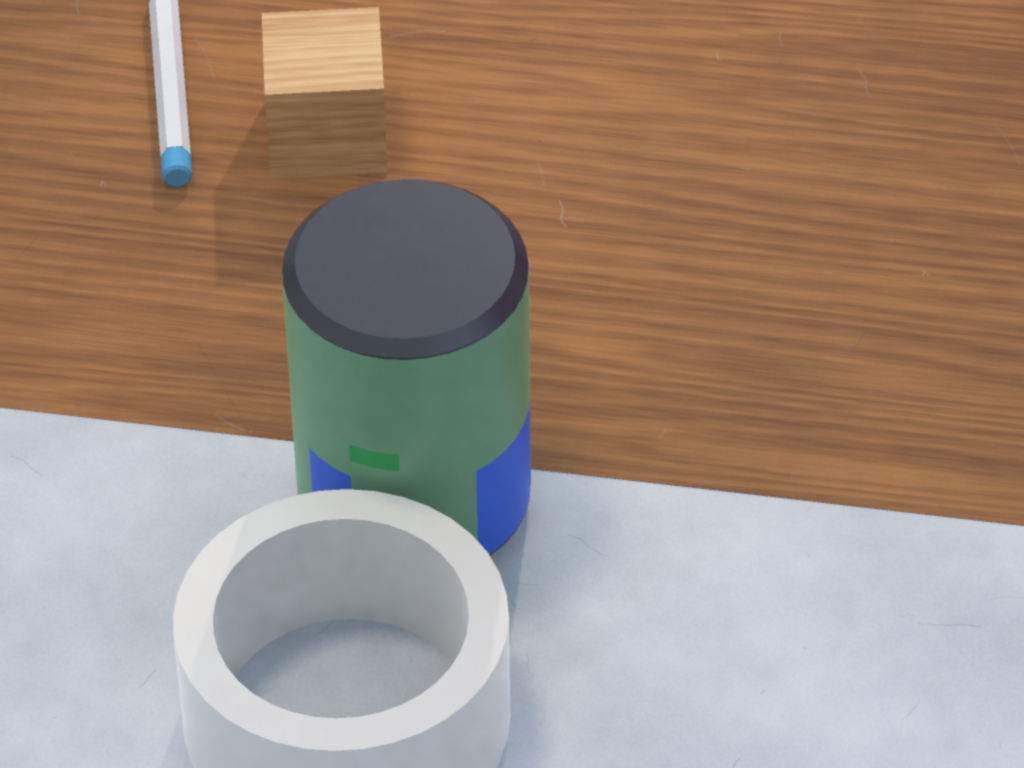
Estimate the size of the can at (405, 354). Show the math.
Real span ≈ 9.7 cm
Edge pixels: (404, 179), (407, 498)
Span in the image = sqrt((407 - 404)^2 + (498 - 179)^2) = 319 px
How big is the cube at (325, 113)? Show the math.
Real span ≈ 5.6 cm
Edge pixels: (320, 10), (328, 175)
Span in the image = sqrt((328 - 320)^2 + (175 - 10)^2) = 165 px
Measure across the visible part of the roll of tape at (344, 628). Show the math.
Real span ≈ 9.9 cm
Edge pixels: (174, 628), (508, 628)
Span in the image = 508 - 174 = 334 px
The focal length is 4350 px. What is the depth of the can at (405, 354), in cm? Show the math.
Distance = focal length * real span / span in the image = 4350 * 9.7 / 319 = 132.3 cm
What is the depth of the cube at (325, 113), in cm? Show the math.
Distance = focal length * real span / span in the image = 4350 * 5.6 / 165 = 147.6 cm
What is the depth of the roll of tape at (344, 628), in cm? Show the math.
Distance = focal length * real span / span in the image = 4350 * 9.9 / 334 = 128.9 cm
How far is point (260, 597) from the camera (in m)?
1.32
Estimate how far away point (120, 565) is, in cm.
136.5
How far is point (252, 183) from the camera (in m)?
1.48
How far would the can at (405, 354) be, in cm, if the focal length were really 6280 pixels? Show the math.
Distance = focal length * real span / span in the image = 6280 * 9.7 / 319 = 191.0 cm
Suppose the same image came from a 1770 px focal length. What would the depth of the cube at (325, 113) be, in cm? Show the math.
Distance = focal length * real span / span in the image = 1770 * 5.6 / 165 = 60.1 cm
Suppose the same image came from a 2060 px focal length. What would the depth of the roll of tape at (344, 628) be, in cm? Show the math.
Distance = focal length * real span / span in the image = 2060 * 9.9 / 334 = 61.1 cm
